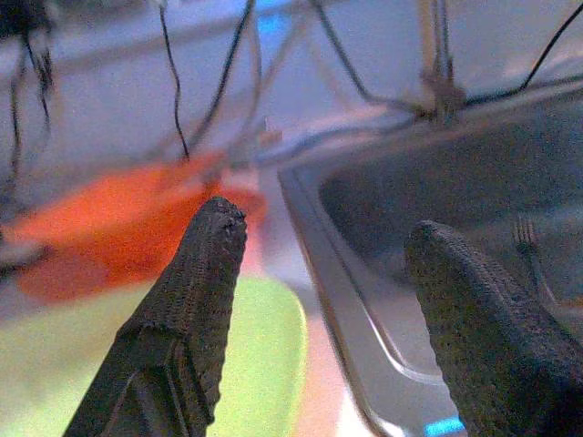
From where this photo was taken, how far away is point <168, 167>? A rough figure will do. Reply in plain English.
16 inches.
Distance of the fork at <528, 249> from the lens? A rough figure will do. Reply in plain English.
That's 20 inches.
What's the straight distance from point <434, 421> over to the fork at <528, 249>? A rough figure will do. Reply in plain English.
It comes to 18 inches.
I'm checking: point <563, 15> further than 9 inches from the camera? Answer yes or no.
Yes.
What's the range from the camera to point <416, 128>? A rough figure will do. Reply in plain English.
I'd say 21 inches.
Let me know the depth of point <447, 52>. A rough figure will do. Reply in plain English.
I'd say 19 inches.
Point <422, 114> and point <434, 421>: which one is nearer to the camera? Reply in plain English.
Point <434, 421> is closest.
